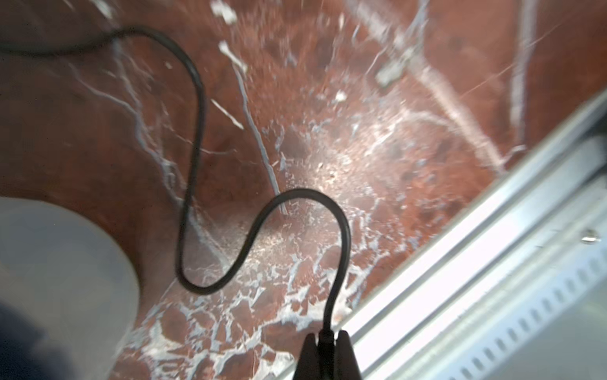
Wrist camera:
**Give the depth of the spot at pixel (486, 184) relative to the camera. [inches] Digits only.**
5.8

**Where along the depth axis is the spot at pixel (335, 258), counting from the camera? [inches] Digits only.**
5.7

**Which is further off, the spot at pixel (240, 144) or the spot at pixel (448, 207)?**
spot at pixel (448, 207)

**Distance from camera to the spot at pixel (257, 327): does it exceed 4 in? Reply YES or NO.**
YES

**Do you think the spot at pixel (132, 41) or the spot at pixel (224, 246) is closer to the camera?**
spot at pixel (132, 41)

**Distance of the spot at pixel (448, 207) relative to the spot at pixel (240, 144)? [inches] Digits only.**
4.7

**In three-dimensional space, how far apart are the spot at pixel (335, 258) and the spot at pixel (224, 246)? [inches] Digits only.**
2.3

